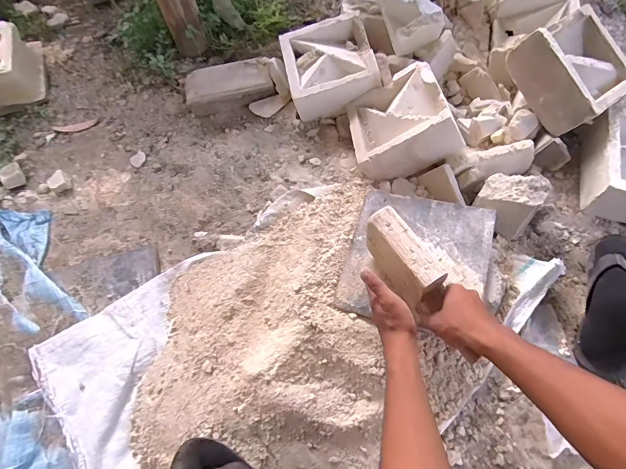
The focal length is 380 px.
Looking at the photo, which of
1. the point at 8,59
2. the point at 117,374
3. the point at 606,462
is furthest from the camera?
the point at 8,59

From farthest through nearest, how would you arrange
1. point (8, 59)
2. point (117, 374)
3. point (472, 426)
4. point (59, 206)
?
1. point (8, 59)
2. point (59, 206)
3. point (117, 374)
4. point (472, 426)

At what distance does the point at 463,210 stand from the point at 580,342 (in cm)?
29.4

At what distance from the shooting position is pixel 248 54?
1042 millimetres

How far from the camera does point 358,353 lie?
61.9 centimetres

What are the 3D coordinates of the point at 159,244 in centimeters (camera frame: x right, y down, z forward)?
(-31.8, 2.2, 82.8)

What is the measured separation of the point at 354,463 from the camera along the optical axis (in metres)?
0.582

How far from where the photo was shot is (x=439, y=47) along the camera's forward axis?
84.1cm

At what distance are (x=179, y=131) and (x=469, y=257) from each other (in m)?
0.735

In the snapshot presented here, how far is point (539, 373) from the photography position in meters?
0.380

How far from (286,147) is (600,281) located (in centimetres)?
68.3

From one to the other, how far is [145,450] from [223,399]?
0.152m

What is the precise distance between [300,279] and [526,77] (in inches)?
24.07

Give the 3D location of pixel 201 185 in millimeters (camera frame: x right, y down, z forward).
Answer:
(-249, -111, 884)

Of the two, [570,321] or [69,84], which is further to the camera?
[69,84]

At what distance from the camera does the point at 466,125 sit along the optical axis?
800 millimetres

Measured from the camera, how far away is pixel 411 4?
78.7 centimetres

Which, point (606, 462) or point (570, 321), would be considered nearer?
point (606, 462)

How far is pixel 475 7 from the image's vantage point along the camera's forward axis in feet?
3.195

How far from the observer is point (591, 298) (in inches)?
24.86

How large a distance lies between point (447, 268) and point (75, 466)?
684 millimetres

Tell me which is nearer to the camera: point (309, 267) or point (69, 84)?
point (309, 267)

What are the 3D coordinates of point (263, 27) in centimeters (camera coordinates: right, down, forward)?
(-12.3, -52.7, 98.2)
